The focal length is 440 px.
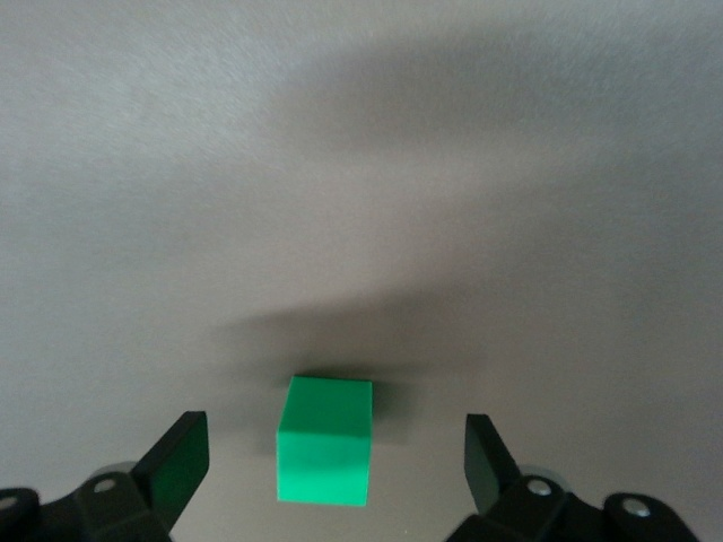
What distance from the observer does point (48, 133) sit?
155 millimetres

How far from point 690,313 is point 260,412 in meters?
0.181

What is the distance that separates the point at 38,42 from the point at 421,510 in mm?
243

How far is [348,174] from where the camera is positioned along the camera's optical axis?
157 millimetres

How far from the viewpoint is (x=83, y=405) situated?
0.196 meters

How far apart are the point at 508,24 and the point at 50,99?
157 mm

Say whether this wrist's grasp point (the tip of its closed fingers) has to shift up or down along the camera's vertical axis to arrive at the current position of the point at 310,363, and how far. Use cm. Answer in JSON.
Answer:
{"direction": "up", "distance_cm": 2.6}

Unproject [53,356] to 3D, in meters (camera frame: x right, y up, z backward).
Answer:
(-0.134, -0.035, -0.187)

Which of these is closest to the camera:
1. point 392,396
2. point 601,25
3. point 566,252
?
point 601,25

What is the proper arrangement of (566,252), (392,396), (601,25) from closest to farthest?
(601,25) < (566,252) < (392,396)

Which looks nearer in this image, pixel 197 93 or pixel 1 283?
pixel 197 93

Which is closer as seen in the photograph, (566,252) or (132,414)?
(566,252)

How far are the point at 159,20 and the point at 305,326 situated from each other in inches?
4.65

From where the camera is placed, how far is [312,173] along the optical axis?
0.157 meters

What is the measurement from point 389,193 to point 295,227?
3.7cm

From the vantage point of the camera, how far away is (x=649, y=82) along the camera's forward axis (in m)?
0.142

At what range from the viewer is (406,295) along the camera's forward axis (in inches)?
6.77

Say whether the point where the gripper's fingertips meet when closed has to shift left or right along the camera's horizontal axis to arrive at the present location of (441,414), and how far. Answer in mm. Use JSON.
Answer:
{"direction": "right", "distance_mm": 43}

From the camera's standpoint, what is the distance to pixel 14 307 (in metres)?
0.180

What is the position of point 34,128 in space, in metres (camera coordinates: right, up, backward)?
(-0.118, 0.053, -0.155)

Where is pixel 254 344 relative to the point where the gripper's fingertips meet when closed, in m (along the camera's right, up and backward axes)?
(-0.036, 0.033, -0.018)

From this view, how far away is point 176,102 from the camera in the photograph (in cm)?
15.0

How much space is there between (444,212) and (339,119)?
0.050 meters

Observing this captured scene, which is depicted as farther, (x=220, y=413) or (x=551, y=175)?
(x=220, y=413)

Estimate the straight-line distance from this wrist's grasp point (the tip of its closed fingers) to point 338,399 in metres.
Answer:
0.015

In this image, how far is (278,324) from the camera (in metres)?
0.178

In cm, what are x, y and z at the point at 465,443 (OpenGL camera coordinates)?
(3.4, -5.6, -14.6)
